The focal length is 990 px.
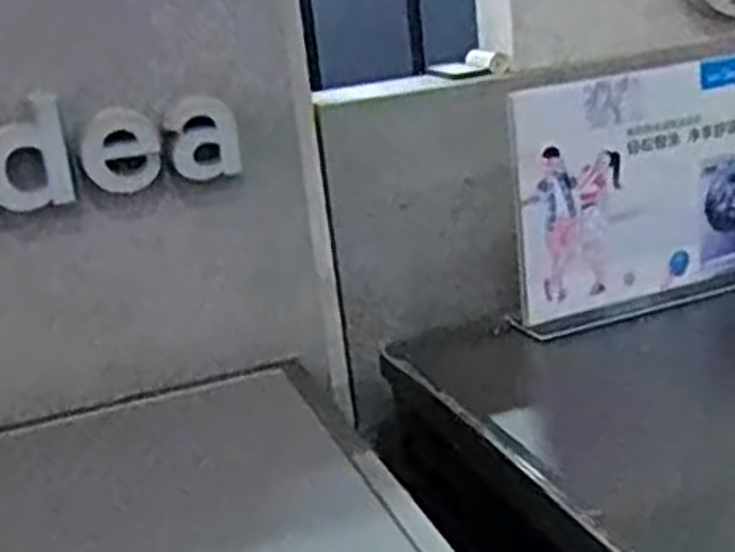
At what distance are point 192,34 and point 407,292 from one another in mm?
332

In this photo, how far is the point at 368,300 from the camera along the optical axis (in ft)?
3.265

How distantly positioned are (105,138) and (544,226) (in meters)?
0.385

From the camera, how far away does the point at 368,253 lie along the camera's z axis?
982mm

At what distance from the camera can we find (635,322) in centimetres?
94.4

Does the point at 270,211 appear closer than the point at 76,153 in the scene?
No

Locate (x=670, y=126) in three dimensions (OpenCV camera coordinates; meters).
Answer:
(0.277, -0.137, 0.904)

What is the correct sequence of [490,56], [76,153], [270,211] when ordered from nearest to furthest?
[76,153], [270,211], [490,56]

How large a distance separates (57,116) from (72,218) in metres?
0.086

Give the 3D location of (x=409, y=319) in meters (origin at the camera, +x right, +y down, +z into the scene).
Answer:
(0.043, 0.044, 1.012)

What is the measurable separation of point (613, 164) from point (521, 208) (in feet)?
0.322

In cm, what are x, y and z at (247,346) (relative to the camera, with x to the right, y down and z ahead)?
(-11.4, 6.7, 94.3)

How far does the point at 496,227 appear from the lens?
100.5 centimetres

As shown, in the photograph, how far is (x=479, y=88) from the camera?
97.3cm

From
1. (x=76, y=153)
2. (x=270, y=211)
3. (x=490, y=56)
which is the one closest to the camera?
(x=76, y=153)

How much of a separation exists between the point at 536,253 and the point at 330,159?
0.705ft

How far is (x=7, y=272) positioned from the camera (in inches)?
33.12

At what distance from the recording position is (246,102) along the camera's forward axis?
2.830 ft

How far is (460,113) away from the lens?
0.964 metres

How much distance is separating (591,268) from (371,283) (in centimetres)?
21.8

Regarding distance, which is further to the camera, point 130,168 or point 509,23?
point 509,23

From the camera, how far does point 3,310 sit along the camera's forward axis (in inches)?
33.60

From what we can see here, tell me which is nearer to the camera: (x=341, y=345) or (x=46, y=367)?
(x=46, y=367)
